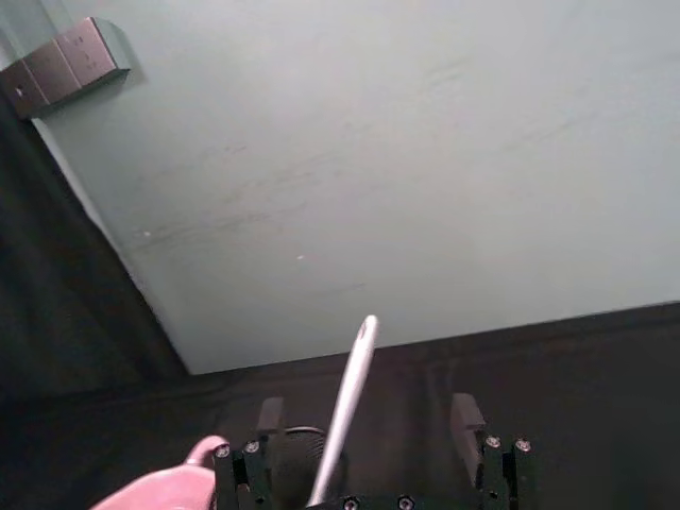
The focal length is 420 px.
Along the camera's viewing axis, how much farther is point [184, 304] than point [583, 269]?
The gap is 242 mm.
Has point [112, 191] got more than 600 mm of space between it and the camera? Return a boolean.
true
Of point [89, 369] and point [578, 164], which one is farther from the camera?
Point [89, 369].
How far off is point [505, 228] from whoever took this picture?
Approximately 743 mm.
Estimate depth: point [100, 41].
About 718 mm from the camera.
